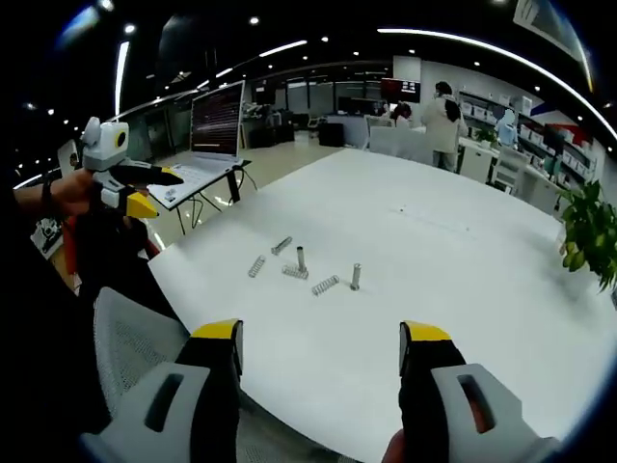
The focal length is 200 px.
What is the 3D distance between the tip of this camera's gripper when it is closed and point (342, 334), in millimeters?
188

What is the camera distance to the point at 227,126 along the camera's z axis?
0.498m

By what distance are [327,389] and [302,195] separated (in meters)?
0.566

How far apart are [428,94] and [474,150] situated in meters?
3.642

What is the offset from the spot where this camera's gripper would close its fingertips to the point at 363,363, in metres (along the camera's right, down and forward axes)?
(0.063, 0.120, 0.120)

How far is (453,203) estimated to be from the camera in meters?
0.614

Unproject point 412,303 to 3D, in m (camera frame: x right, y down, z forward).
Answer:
(0.169, 0.119, 0.321)

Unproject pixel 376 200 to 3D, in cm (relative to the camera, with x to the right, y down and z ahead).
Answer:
(19.1, -11.5, 62.8)

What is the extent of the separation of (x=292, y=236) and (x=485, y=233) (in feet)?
1.880

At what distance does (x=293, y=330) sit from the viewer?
0.296 meters

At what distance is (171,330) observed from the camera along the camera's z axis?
0.261 meters

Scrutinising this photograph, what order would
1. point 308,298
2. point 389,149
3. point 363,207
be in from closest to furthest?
point 308,298
point 363,207
point 389,149

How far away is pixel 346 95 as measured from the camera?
4366 mm

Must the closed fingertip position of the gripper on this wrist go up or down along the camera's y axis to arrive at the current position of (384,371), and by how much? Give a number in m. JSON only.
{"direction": "down", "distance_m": 0.130}

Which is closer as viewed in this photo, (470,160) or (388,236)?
(388,236)

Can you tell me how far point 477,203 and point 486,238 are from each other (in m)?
0.266

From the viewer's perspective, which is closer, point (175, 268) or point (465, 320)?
point (465, 320)

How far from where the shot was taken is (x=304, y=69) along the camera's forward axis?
14.060 feet

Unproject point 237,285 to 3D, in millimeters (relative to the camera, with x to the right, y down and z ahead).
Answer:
(-155, 96, 371)

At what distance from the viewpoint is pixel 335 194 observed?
0.662 m

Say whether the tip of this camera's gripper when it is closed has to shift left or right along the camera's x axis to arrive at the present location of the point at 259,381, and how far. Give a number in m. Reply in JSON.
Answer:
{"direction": "left", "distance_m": 0.084}

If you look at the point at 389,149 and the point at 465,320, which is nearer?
the point at 465,320

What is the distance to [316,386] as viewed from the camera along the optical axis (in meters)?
0.221

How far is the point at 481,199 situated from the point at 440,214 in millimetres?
346

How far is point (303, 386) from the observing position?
0.728ft

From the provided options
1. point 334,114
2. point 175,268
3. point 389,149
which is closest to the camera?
point 175,268

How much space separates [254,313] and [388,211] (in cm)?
44.9
